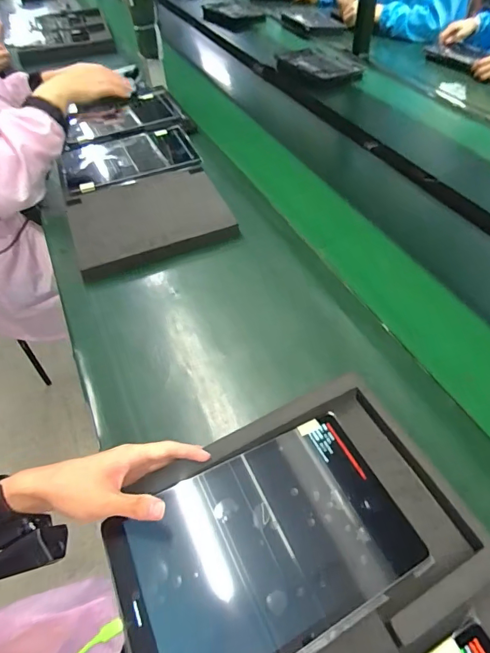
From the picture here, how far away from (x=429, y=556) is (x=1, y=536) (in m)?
0.380

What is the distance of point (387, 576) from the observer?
33.4 cm

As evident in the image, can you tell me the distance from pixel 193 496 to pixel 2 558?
0.541 ft

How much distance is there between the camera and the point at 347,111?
117.8cm

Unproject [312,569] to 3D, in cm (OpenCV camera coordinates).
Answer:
(6.0, 21.3, 34.3)

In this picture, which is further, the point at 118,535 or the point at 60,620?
the point at 60,620

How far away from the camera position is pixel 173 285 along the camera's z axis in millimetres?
630

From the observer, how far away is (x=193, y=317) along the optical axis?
585 millimetres

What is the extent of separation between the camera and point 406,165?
83.2 cm

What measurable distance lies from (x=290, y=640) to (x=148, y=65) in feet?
4.084

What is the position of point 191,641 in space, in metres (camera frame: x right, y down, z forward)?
(-0.040, 0.245, 0.312)

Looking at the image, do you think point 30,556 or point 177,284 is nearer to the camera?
point 30,556

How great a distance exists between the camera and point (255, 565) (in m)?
0.348

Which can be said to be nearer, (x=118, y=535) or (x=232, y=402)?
(x=118, y=535)

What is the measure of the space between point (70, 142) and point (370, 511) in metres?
0.930

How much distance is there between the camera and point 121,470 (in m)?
0.368

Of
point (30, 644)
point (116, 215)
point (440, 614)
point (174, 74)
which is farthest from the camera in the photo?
point (174, 74)

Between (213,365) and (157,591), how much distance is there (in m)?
0.257

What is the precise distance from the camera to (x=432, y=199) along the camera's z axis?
2.563ft

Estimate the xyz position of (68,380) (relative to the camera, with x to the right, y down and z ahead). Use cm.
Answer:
(-58.0, 18.2, 138.4)

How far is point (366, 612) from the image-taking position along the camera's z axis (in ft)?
1.065

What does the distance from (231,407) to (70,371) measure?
1.062m

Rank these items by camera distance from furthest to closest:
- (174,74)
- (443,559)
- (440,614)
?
(174,74) > (443,559) > (440,614)
